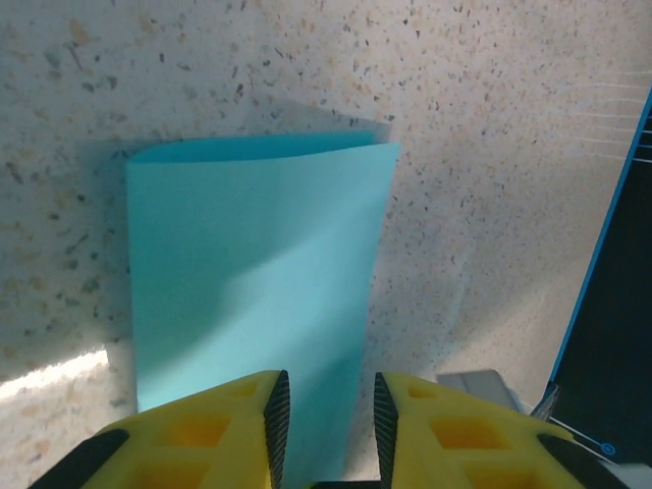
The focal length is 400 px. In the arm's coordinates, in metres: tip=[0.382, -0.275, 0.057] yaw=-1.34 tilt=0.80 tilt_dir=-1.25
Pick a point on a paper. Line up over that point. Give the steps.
Paper: at (255, 231)
Going straight down, the gripper lands at: (229, 315)
Offset right in the image: about 0.011 m
Offset up in the image: about 0.024 m
Image right, in the arm's axes = (cos(yaw), sin(yaw)) = (cos(-1.34), sin(-1.34)) = (0.229, -0.973)
Image up, in the arm's axes = (-sin(yaw), cos(yaw)) = (0.973, 0.229)
Move = offset right * image right + offset up * image up = 0.011 * (0.229, -0.973) + 0.024 * (0.973, 0.229) = (0.026, -0.005) m
New position = tip + move = (0.382, -0.275) + (0.026, -0.005) = (0.408, -0.280) m
Length of the move = sqrt(0.026^2 + (-0.005)^2) = 0.026 m
Lined up to begin with (within 0.02 m)? 0.026 >= 0.02, so no
